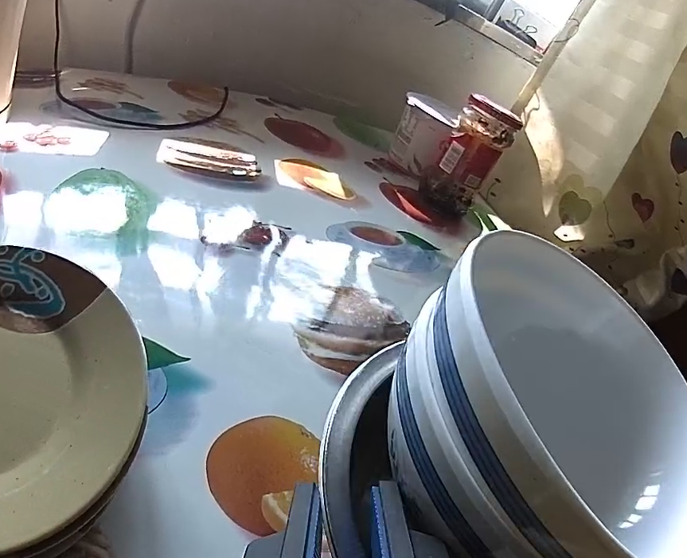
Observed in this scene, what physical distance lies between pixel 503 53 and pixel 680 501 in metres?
0.74

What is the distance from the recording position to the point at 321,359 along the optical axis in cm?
27.9

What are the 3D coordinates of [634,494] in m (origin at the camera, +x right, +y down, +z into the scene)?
(0.097, 0.066, 0.128)

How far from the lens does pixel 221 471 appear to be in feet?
0.65

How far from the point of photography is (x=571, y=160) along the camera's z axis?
0.64m

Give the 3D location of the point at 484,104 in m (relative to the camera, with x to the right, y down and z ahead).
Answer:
(0.142, -0.184, 0.470)

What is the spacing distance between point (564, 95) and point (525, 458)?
27.10 inches

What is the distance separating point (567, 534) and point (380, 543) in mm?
36

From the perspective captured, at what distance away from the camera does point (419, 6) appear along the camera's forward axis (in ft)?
2.03

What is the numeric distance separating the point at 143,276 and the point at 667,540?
0.925 feet

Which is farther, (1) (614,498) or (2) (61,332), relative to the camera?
(2) (61,332)

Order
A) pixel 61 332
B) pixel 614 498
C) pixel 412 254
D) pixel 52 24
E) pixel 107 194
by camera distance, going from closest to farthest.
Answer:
pixel 614 498, pixel 61 332, pixel 107 194, pixel 412 254, pixel 52 24

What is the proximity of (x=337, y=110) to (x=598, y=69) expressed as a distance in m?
0.38

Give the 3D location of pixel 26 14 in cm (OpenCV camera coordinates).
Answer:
(-37.4, -34.6, 44.1)

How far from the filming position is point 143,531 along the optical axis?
0.533ft

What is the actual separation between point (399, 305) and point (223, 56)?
43.9 centimetres

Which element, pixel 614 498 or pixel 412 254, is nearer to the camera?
pixel 614 498

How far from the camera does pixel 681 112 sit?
581 millimetres

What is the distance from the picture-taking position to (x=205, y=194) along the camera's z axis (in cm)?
36.7

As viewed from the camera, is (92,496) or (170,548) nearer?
(92,496)

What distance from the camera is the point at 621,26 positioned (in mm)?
549

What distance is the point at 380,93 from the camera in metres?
0.69

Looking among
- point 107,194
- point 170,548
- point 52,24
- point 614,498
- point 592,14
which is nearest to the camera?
point 614,498
